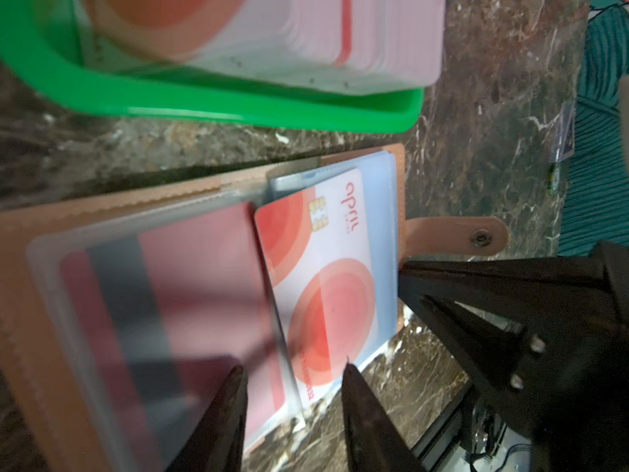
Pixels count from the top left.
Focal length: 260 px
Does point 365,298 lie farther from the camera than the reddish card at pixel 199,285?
yep
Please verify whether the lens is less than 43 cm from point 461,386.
yep
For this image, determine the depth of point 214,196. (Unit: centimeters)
8.1 cm
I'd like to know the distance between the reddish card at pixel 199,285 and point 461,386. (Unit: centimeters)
26.8 cm
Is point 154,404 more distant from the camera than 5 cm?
yep
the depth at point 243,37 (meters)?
0.048 m
